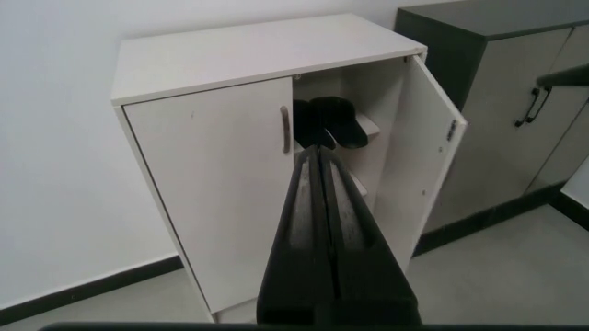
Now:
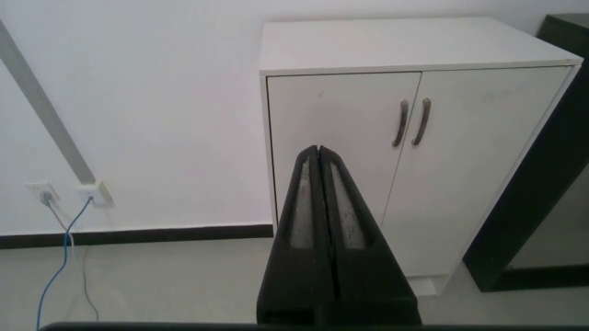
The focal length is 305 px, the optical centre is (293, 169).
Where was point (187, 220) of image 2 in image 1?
[90, 271]
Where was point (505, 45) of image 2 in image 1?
[365, 40]
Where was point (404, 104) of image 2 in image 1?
[283, 109]
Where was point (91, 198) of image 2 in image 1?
out of view
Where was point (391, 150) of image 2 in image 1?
[283, 156]
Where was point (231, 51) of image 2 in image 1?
[92, 76]
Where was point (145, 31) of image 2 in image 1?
out of view
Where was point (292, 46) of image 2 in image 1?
[152, 65]
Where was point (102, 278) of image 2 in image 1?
out of view
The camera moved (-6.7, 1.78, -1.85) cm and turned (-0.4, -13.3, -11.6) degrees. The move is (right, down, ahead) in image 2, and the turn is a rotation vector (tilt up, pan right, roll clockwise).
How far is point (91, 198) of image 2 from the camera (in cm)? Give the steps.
Same point in image 1: out of view, so can't triangulate
Depth by eye ≈ 94.1 cm
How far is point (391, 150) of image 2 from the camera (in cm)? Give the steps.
Same point in image 1: (283, 156)
Lens distortion: small
Without the rotation = (283, 156) rotated by (0.4, 13.3, 11.6) degrees = (357, 159)
Parallax in x = 357 − 391 = -34 px
Pixels from centre = 357 − 293 = 64 px
Depth = (focal length × move right − pixels from centre × move ahead) / parallax = (305 × (-6.7) − 64 × (-1.85)) / (-34) = (-2043.5 − (-118.4)) / (-34) = -1925.1 / (-34) = 56.6 cm
